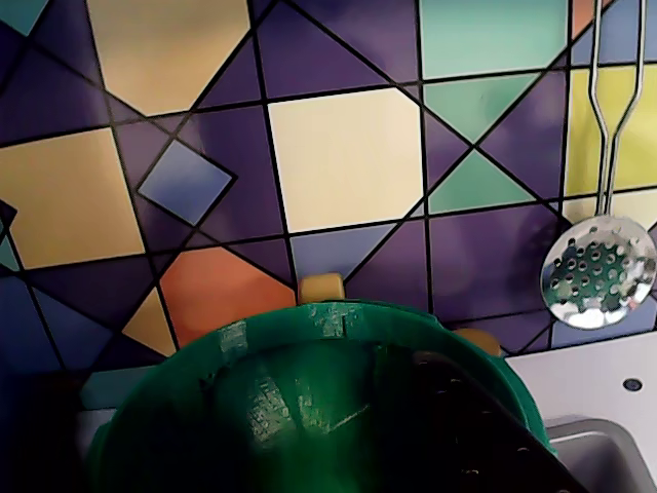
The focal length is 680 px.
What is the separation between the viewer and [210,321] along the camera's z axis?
281mm

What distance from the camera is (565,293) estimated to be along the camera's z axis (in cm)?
27.8

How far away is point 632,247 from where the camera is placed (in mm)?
264

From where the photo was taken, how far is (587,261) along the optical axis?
271 mm

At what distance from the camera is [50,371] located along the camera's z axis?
28.2cm

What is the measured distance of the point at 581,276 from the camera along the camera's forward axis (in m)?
0.274

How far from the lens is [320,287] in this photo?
0.879ft

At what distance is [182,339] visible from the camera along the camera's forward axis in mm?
283
